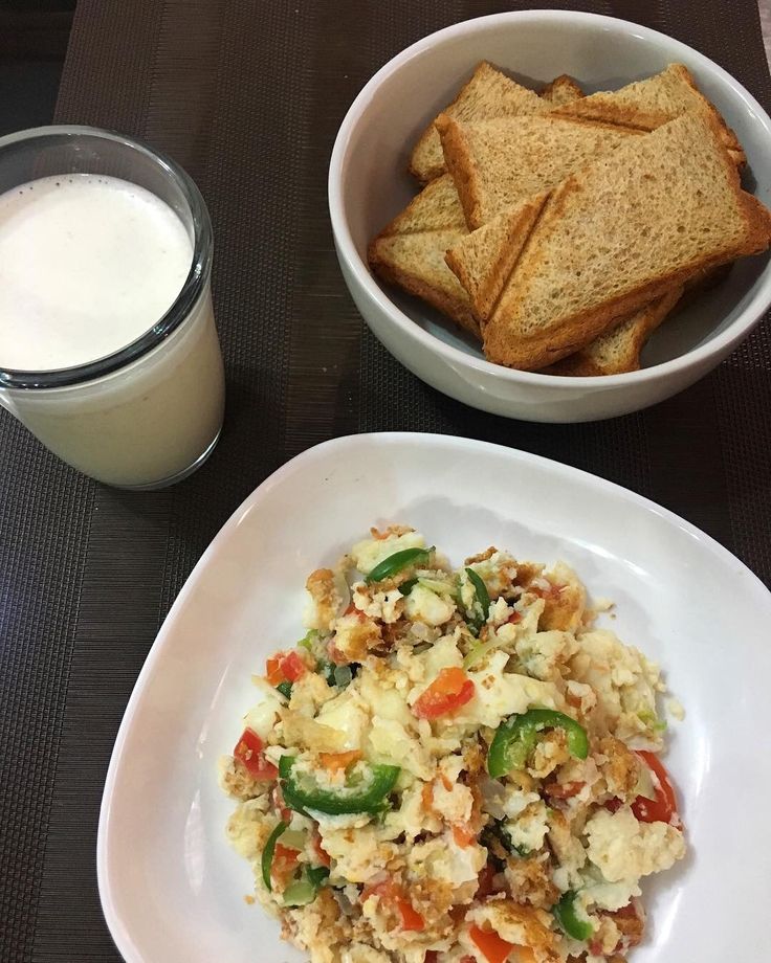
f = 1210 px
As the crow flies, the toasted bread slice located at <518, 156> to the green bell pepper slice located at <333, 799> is 22.7 cm.
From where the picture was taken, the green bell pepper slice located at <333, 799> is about 37.5 cm away.
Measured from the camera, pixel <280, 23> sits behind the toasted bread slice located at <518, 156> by 11.4 cm.
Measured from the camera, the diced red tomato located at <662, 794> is 39.7 cm away.
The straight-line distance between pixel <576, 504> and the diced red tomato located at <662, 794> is 10.5 cm.
